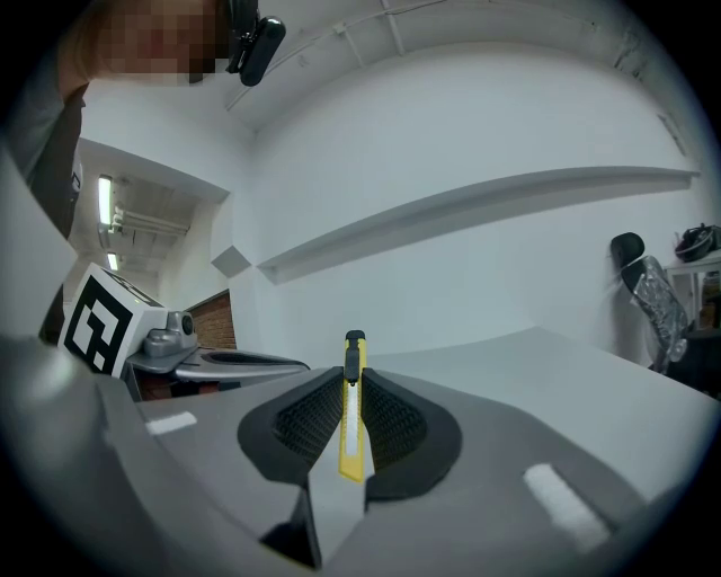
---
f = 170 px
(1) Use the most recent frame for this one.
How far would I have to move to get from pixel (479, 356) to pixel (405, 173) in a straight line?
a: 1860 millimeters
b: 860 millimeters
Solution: b
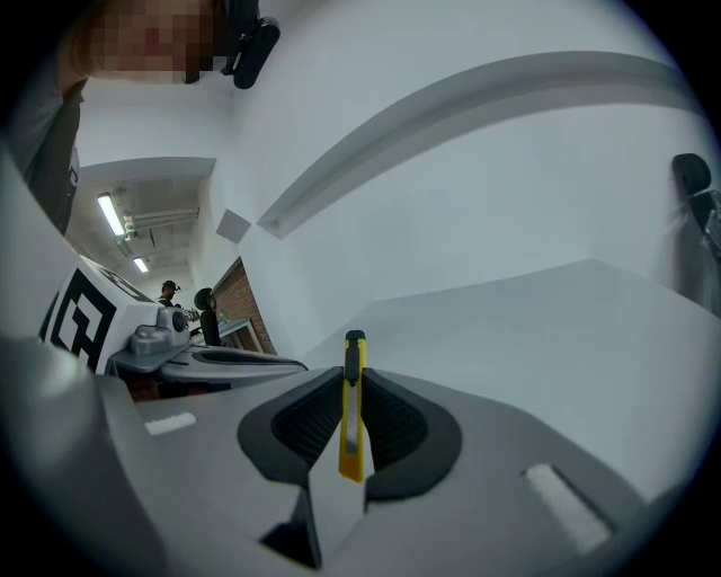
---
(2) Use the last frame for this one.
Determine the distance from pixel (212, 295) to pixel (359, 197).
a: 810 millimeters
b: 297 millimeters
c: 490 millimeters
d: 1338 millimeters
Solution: d
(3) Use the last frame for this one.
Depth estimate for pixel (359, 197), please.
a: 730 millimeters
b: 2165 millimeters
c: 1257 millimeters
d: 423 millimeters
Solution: a
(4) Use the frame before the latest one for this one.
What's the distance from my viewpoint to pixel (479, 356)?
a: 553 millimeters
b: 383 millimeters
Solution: a
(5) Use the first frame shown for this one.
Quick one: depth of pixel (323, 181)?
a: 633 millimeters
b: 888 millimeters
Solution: b
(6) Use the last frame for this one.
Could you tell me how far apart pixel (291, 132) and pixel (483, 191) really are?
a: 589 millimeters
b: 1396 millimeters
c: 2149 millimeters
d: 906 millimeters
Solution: d
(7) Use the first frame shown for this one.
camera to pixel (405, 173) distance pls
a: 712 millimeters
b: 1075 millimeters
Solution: a
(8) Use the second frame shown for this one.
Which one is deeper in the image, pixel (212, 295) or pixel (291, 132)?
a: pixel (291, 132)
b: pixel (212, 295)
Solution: b
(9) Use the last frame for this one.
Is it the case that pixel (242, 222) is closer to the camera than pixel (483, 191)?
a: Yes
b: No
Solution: b
